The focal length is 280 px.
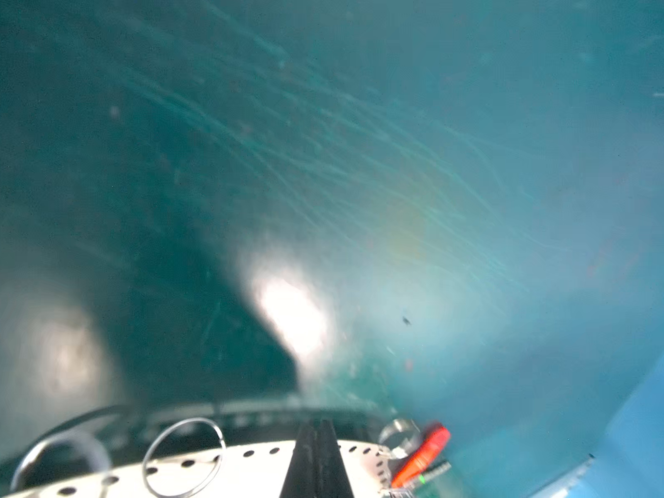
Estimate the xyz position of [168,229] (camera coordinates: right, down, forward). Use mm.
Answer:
(-37, -4, 61)

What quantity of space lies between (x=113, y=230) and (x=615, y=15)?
6.25 inches

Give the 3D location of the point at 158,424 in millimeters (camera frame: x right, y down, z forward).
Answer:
(-52, 49, 75)

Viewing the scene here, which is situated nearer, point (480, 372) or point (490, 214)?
point (490, 214)

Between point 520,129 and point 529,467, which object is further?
point 529,467

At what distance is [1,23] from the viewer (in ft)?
0.137

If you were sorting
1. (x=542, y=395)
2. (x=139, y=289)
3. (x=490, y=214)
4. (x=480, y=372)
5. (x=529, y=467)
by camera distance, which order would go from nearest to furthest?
(x=139, y=289)
(x=490, y=214)
(x=480, y=372)
(x=542, y=395)
(x=529, y=467)

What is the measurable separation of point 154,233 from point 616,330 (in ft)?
1.106

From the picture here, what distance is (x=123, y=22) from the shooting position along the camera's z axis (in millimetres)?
48

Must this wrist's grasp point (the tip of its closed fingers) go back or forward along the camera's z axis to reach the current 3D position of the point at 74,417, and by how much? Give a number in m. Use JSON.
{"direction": "back", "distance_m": 0.025}

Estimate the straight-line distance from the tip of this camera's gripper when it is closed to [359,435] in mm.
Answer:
49

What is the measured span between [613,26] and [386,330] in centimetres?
12.1

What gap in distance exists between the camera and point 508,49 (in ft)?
0.290

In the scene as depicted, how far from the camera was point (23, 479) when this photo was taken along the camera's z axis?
0.062 metres

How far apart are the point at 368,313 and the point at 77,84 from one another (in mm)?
91

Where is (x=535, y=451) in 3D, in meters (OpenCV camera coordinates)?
(0.211, 0.196, 0.286)

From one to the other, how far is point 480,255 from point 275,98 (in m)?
0.097

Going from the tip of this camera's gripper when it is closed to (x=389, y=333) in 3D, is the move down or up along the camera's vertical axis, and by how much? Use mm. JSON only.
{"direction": "up", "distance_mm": 28}

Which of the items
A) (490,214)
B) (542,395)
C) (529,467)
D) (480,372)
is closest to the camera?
(490,214)

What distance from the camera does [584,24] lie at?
9.9cm

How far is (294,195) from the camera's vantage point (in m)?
0.073

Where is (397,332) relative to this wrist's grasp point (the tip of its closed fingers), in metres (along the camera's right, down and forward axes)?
(0.033, -0.028, 0.023)

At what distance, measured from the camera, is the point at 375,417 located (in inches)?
5.00

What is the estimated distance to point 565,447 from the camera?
1.119ft

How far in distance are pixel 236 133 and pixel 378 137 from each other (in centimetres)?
3.7

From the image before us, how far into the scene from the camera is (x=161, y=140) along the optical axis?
0.055m
